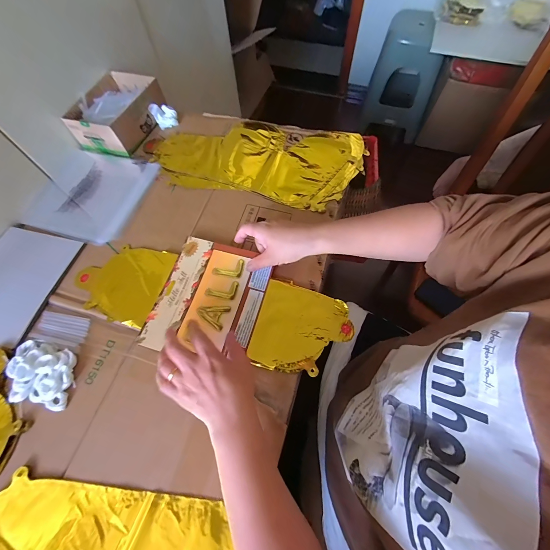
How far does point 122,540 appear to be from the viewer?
29.6 cm

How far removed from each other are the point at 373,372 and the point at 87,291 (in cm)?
49.0

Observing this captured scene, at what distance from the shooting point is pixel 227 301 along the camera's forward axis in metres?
0.41

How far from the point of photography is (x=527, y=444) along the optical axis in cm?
17.9

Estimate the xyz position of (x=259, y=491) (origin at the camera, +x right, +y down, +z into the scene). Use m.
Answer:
(-0.015, 0.207, 0.249)

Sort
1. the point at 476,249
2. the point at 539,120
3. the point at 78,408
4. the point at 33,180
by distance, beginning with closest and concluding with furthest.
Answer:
the point at 476,249 < the point at 78,408 < the point at 33,180 < the point at 539,120

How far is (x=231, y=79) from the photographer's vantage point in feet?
4.05

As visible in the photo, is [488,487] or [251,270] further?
[251,270]

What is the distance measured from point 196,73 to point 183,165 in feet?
3.10

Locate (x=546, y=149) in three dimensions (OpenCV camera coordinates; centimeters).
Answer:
(79.0, -36.6, 75.6)

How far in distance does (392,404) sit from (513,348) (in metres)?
0.13

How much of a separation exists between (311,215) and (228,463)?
1.300ft

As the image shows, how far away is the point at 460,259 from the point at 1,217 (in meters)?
0.82

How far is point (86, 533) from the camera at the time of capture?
29.8 centimetres

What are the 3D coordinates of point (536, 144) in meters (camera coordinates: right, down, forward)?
(0.764, -0.382, 0.759)

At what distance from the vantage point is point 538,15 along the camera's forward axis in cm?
142.7

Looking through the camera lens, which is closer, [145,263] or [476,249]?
[476,249]

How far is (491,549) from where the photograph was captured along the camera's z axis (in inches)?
6.12

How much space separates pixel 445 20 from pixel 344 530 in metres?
2.14

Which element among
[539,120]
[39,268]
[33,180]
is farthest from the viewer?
[539,120]

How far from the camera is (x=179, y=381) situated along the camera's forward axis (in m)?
0.30

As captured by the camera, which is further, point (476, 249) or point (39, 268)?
point (39, 268)

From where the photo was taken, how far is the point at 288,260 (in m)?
0.39
